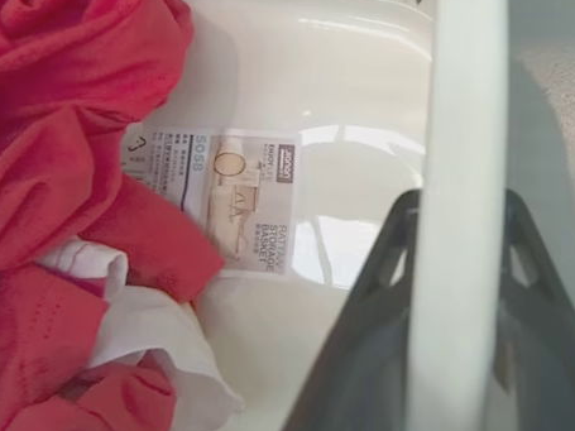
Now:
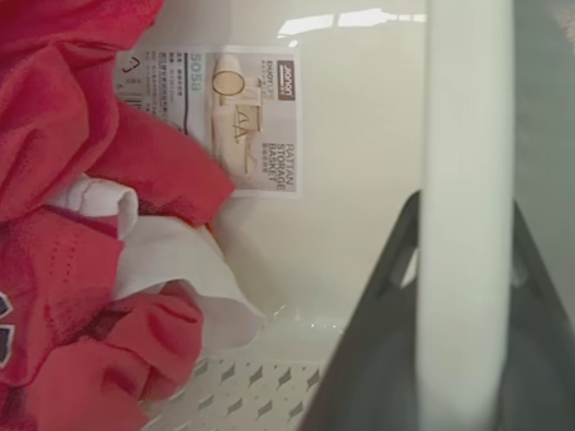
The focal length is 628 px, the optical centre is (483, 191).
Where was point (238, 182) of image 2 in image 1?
[227, 260]
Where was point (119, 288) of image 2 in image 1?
[96, 354]
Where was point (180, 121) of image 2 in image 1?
[177, 199]
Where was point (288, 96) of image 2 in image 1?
[286, 179]
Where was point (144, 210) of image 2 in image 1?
[132, 279]
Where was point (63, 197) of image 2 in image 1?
[55, 256]
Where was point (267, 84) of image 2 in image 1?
[267, 166]
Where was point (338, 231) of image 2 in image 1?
[321, 309]
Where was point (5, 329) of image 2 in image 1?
out of view
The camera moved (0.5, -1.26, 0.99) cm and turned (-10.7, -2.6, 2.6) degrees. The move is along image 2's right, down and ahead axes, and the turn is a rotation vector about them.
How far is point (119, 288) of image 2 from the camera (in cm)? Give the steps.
Match in image 1: (96, 354)
Lens distortion: small
With the camera's turn undone = (96, 354) rotated by (10.7, 2.6, -2.6) degrees = (150, 246)
Disparity in y = 246 - 288 = -42 px
Pixels from centre = 246 - 191 = 55 px
Depth = (focal length * move down - pixels from centre * move ahead) / disparity = (628 * (-1.26) - 55 * 0.99) / (-42) = (-791.28 - 54.45) / (-42) = -845.73 / (-42) = 20.1 cm
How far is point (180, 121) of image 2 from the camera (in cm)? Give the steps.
Match in image 1: (177, 199)
Lens distortion: small
With the camera's turn undone = (177, 199) rotated by (10.7, 2.6, -2.6) degrees = (206, 95)
Disparity in x = 206 - 180 = 26 px
Pixels from centre = 206 - 483 = -277 px
Depth = (focal length * move right - pixels from centre * move ahead) / disparity = (628 * 0.5 - (-277) * 0.99) / 26 = (314 - (-274.23)) / 26 = 588.23 / 26 = 22.6 cm
